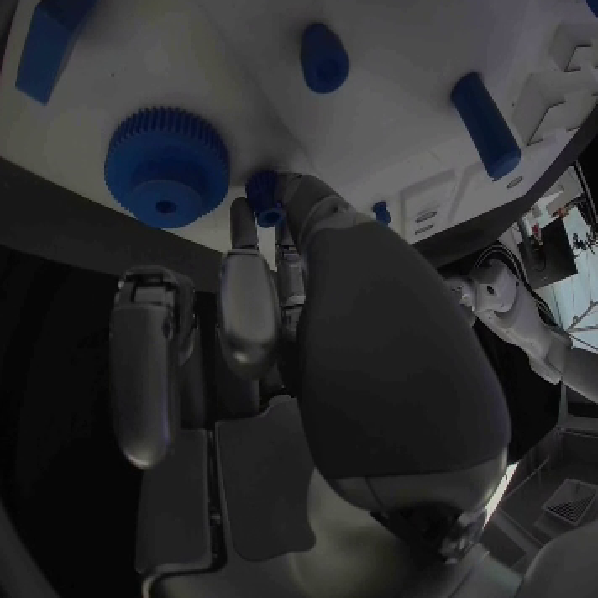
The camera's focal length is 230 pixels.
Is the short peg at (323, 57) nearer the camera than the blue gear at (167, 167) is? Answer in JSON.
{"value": true}
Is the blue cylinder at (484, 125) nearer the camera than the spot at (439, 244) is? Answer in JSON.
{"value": true}
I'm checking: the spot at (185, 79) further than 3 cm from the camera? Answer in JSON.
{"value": true}
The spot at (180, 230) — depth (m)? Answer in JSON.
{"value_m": 0.150}
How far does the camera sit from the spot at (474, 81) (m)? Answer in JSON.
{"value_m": 0.059}
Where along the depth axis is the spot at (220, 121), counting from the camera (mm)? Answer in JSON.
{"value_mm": 84}
